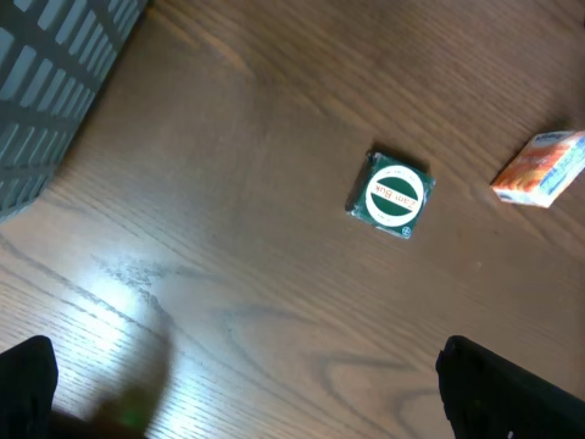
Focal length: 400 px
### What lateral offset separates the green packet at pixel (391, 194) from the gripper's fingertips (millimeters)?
right by 135 mm

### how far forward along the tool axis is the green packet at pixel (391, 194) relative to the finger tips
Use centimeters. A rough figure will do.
roughly 26 cm

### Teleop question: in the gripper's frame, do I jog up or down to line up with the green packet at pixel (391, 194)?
down

